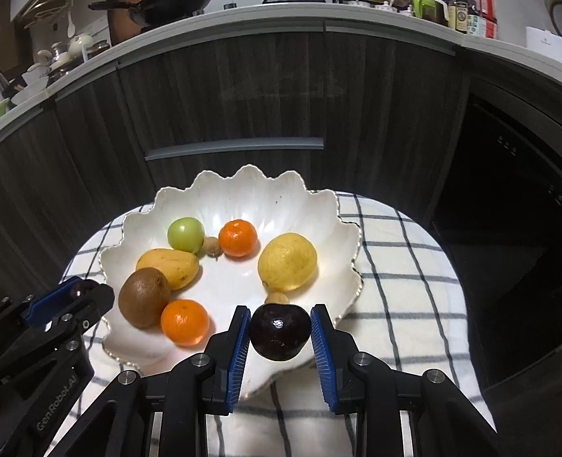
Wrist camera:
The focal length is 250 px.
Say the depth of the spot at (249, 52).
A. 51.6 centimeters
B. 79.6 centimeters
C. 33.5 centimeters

A

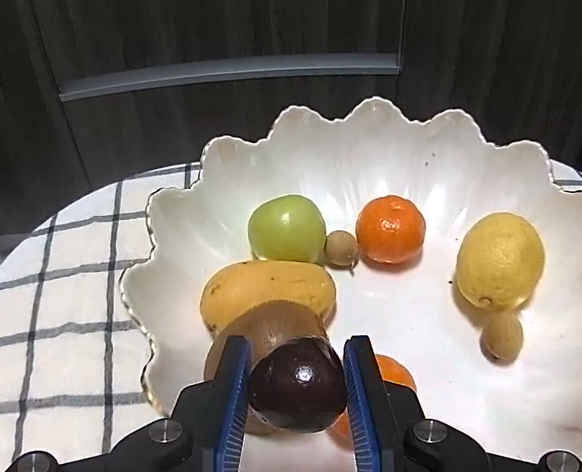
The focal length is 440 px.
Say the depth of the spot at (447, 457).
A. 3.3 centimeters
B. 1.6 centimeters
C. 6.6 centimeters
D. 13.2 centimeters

C

